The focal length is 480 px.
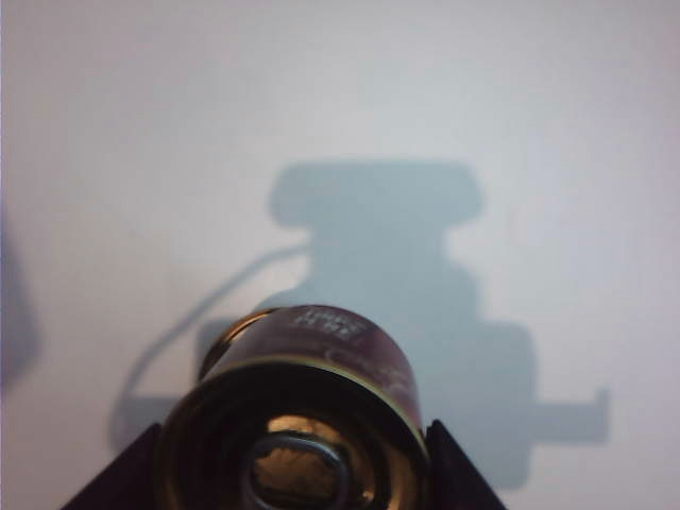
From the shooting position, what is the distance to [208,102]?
0.676 ft

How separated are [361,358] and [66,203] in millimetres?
165

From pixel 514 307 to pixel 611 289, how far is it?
3.8cm

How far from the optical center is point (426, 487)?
0.087 m

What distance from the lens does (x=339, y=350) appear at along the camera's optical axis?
0.318 ft

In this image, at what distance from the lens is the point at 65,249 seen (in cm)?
20.1

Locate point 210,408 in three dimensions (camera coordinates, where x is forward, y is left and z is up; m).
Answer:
(0.085, 0.024, -0.027)

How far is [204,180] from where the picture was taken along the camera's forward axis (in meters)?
0.202

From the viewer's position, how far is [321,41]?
207 mm

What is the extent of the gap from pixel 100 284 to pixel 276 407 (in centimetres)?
14.5

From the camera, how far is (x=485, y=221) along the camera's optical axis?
19.6 cm

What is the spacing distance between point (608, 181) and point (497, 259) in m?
0.055

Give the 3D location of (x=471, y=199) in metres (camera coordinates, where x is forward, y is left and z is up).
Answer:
(0.197, -0.051, 0.022)

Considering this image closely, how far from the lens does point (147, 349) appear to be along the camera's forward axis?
19.6 centimetres

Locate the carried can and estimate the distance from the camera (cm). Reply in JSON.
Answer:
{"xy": [303, 420], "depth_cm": 8.5}
